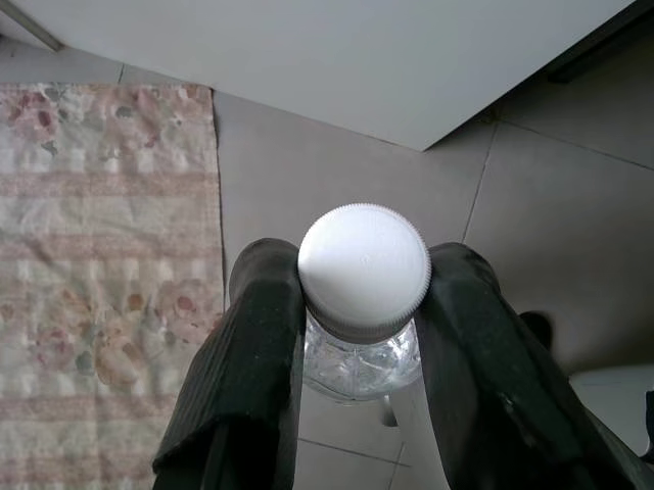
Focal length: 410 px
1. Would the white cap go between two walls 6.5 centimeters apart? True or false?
True.
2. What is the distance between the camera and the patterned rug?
Around 63 centimeters.
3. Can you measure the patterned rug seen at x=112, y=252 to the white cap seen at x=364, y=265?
Around 64 centimeters.
